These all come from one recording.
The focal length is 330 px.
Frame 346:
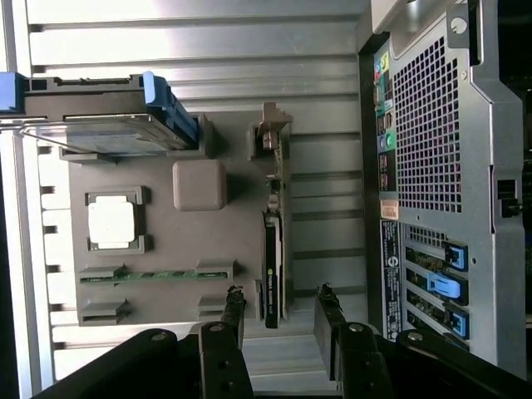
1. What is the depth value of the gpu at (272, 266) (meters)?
About 0.252 meters.
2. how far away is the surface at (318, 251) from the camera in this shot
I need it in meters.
About 0.335 meters.
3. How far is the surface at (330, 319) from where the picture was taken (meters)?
About 0.119 meters.
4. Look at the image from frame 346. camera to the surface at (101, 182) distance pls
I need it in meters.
About 0.318 meters.
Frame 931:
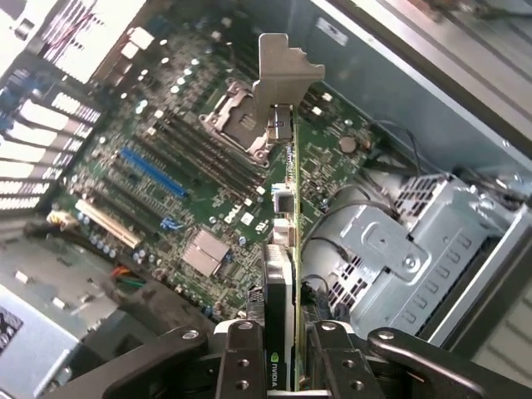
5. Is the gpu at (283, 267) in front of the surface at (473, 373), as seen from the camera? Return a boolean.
False
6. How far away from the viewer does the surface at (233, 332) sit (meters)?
About 0.101 meters.
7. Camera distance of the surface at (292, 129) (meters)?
About 0.144 meters.
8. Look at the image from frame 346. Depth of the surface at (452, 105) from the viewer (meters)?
About 0.199 meters.
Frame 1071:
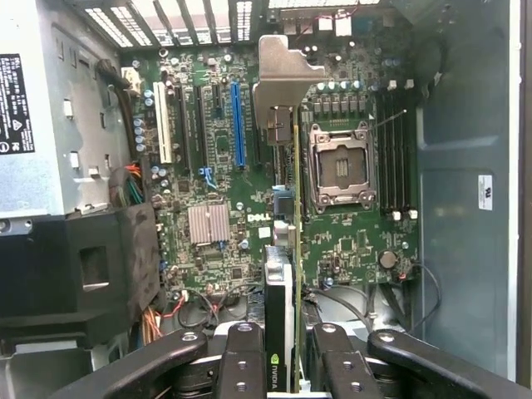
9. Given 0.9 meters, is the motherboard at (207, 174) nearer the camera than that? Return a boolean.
True
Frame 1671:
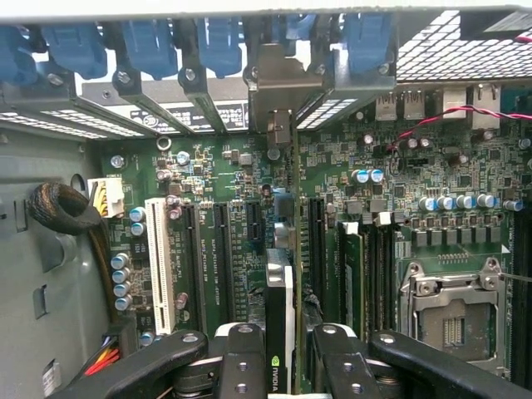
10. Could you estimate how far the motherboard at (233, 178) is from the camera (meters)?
About 0.214 meters.
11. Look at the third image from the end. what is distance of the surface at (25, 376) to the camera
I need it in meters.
About 0.255 meters.
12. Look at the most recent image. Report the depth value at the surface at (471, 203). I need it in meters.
About 0.218 meters.
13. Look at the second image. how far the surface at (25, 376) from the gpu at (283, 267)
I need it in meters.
About 0.254 meters.
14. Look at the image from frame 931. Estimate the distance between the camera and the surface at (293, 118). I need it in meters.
About 0.144 meters.
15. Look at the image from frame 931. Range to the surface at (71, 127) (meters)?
About 0.350 meters.
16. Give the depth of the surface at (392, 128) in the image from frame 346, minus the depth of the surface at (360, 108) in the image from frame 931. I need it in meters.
-0.110 meters.
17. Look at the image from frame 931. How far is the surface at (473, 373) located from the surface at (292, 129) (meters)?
About 0.106 meters.
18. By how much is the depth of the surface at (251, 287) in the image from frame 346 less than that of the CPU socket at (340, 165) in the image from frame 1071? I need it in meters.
0.050 meters.
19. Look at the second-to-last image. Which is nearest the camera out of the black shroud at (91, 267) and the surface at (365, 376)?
The surface at (365, 376).
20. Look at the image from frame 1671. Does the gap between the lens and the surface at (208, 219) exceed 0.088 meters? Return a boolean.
True
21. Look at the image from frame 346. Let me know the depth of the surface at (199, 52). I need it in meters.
About 0.326 meters.
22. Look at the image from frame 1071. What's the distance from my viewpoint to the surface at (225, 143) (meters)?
About 0.370 meters.
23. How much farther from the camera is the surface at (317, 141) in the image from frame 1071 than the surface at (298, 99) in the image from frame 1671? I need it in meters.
0.253 meters.
